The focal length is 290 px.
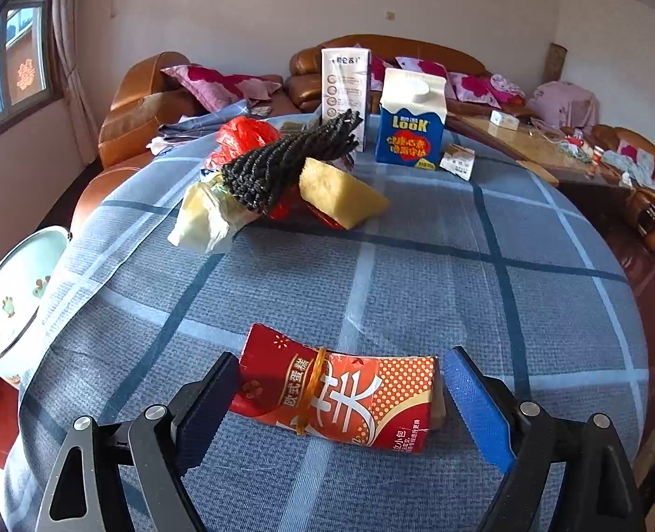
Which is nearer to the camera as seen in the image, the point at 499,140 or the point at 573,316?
the point at 573,316

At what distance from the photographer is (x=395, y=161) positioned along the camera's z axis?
1.014 ft

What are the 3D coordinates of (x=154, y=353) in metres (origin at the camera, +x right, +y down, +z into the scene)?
(-0.100, 0.049, 0.139)

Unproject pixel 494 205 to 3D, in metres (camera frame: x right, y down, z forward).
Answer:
(0.166, -0.063, 0.250)

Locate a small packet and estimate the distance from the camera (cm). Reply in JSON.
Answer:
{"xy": [457, 161], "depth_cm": 29.1}

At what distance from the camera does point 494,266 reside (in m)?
0.19

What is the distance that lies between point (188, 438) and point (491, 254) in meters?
0.23

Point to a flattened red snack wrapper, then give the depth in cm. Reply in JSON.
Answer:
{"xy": [339, 401], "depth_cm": 10.9}

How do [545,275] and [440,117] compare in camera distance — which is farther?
[440,117]

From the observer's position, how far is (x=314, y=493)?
91 mm

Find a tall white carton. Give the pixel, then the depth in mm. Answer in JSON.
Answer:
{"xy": [346, 87], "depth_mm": 284}

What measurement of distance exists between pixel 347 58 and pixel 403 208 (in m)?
0.19

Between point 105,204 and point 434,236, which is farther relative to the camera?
point 105,204

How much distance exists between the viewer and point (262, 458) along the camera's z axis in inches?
4.04

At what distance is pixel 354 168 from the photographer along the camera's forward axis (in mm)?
299

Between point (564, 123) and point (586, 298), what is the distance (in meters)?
3.46

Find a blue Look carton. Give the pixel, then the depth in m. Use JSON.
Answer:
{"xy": [411, 119], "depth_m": 0.273}

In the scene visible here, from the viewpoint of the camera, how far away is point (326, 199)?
0.557ft

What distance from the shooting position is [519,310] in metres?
0.16

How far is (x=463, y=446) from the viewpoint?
10.3 cm

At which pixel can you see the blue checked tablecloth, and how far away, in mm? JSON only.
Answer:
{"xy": [413, 273], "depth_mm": 187}

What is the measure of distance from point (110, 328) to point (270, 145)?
0.16 meters
